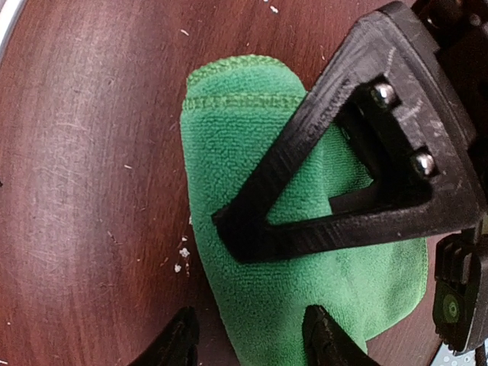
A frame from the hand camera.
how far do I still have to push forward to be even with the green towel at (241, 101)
1.9 cm
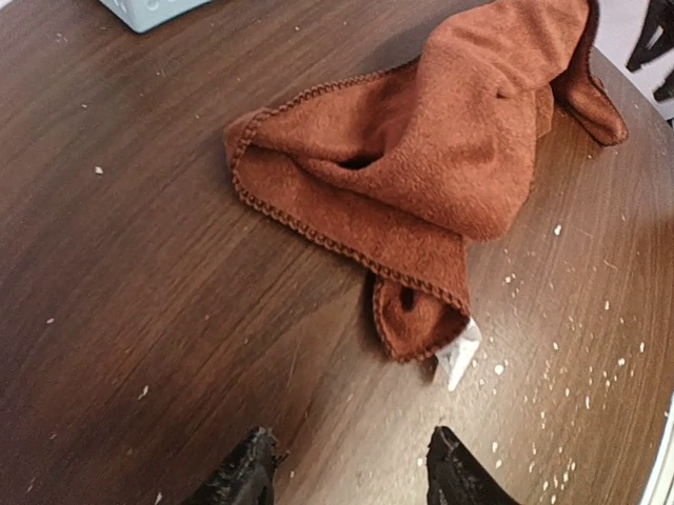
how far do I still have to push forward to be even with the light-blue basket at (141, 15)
15.1 cm
